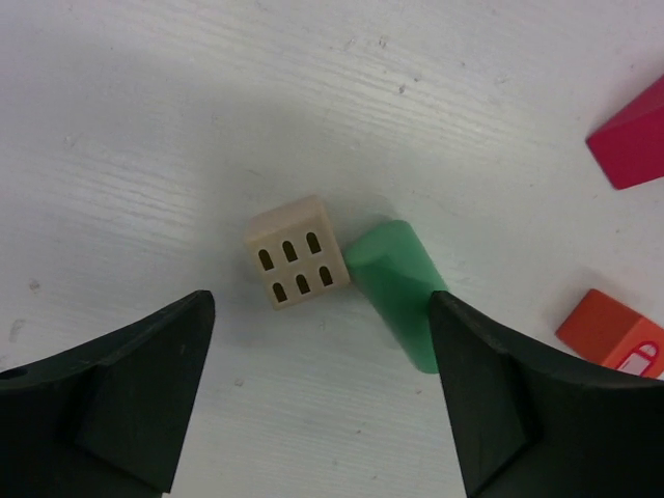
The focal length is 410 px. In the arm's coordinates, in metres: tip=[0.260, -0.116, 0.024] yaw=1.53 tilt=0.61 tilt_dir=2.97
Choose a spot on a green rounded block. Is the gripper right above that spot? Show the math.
Green rounded block: at (397, 289)
Where the gripper would land: (312, 295)
Gap right in the picture ≈ 0.030 m
Gap up in the picture ≈ 0.010 m
Picture right, in the arm's axes = (cos(yaw), sin(yaw)) = (cos(1.53), sin(1.53)) = (0.041, 0.999)
Picture up, in the arm's axes = (-sin(yaw), cos(yaw)) = (-0.999, 0.041)
Move = gap right × picture right + gap up × picture up = 0.030 × (0.041, 0.999) + 0.010 × (-0.999, 0.041) = (-0.009, 0.030) m
Target = tip + move = (0.260, -0.116) + (-0.009, 0.030) = (0.251, -0.086) m
Length of the move = √((-0.009)² + 0.030²) = 0.031 m
Lined up (within 0.02 m)? 0.031 ≥ 0.02, so no
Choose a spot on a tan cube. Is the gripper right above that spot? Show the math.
Tan cube: at (297, 252)
Where the gripper would land: (312, 295)
Gap right in the picture ≈ -0.006 m
Gap up in the picture ≈ 0.025 m
Picture right, in the arm's axes = (cos(yaw), sin(yaw)) = (cos(1.53), sin(1.53)) = (0.041, 0.999)
Picture up, in the arm's axes = (-sin(yaw), cos(yaw)) = (-0.999, 0.041)
Move = gap right × picture right + gap up × picture up = -0.006 × (0.041, 0.999) + 0.025 × (-0.999, 0.041) = (-0.025, -0.005) m
Target = tip + move = (0.260, -0.116) + (-0.025, -0.005) = (0.235, -0.121) m
Length of the move = √((-0.025)² + (-0.005)²) = 0.025 m
Lined up (within 0.02 m)? 0.025 ≥ 0.02, so no
